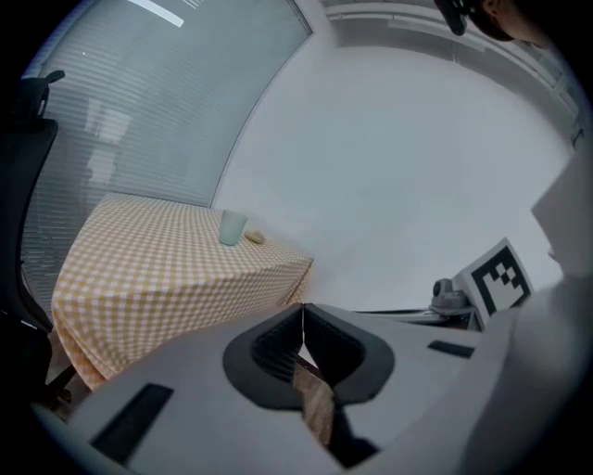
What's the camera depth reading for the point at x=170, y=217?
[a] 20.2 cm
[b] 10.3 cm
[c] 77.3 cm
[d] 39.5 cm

[d]

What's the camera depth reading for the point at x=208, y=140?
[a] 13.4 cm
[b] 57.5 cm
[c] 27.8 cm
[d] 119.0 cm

[b]

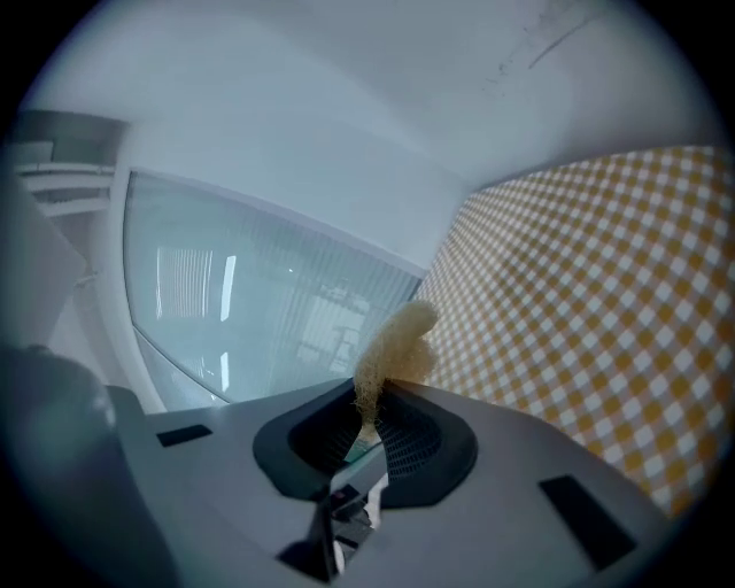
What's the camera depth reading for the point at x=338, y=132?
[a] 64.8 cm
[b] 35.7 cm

[b]

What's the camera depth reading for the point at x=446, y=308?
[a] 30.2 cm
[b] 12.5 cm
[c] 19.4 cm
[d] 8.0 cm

[a]

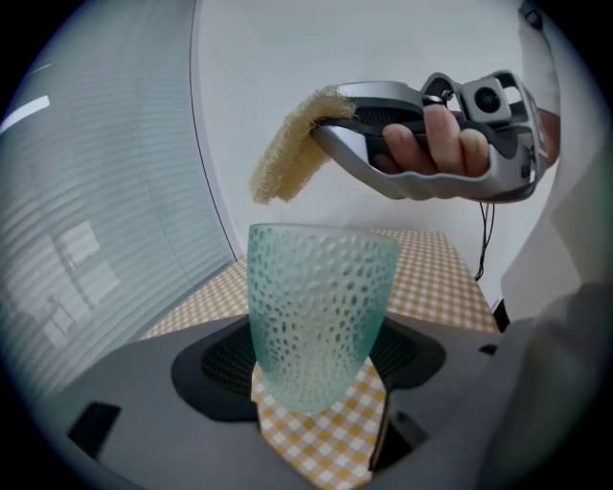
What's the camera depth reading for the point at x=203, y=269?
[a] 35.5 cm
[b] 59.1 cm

[a]

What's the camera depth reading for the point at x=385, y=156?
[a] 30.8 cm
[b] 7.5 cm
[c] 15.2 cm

[b]

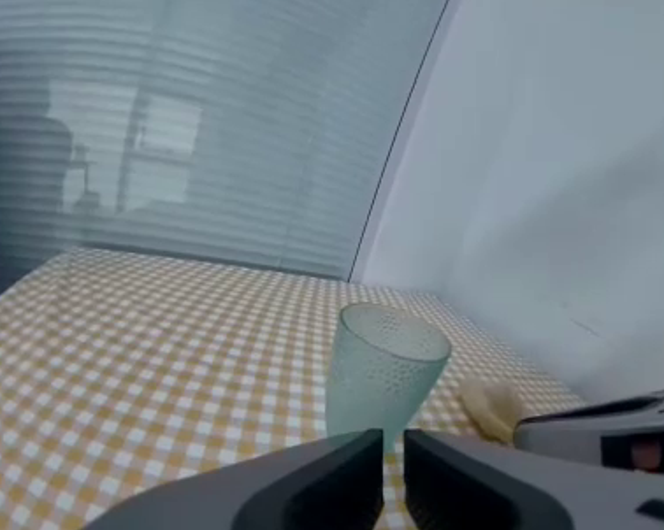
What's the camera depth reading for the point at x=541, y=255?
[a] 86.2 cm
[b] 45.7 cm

[b]

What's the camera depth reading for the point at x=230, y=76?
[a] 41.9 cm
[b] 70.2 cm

[a]

